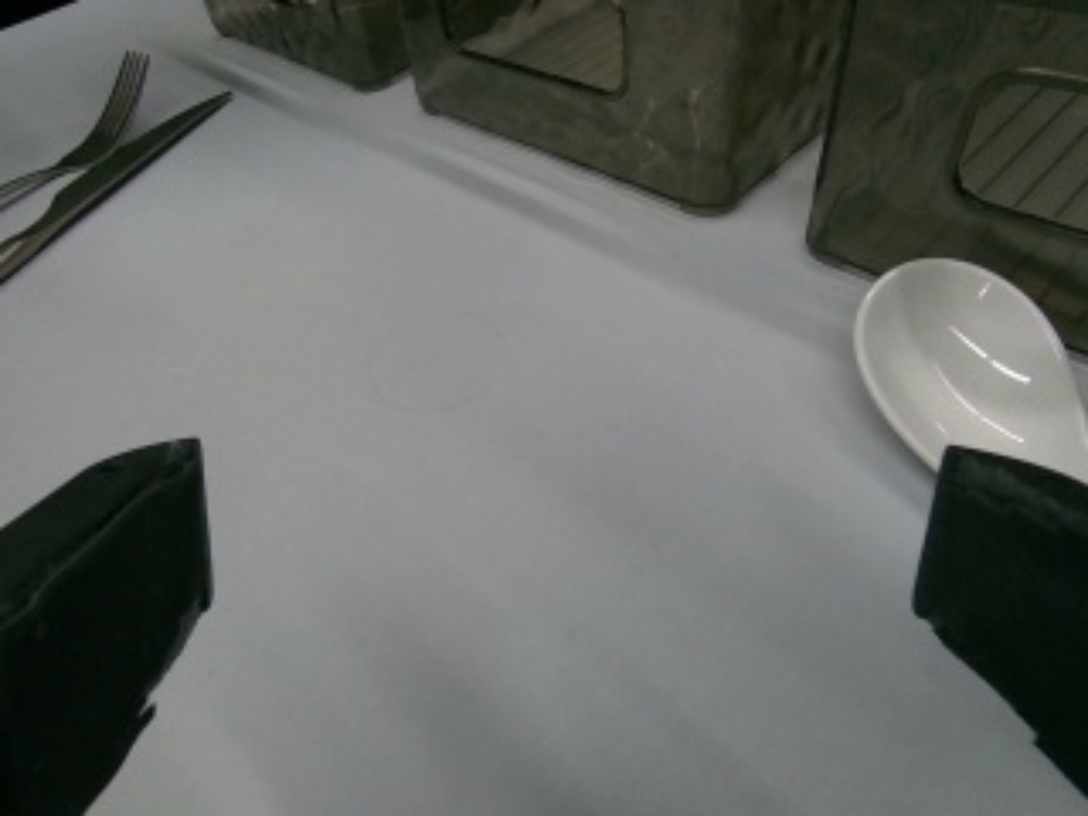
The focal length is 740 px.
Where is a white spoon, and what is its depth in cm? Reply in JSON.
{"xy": [963, 365], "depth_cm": 16.3}
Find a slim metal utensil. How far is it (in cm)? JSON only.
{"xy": [42, 229], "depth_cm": 28.6}
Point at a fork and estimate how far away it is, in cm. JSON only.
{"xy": [117, 110], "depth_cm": 33.9}
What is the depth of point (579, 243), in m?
0.232
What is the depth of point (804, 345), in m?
0.190
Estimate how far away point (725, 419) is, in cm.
17.8
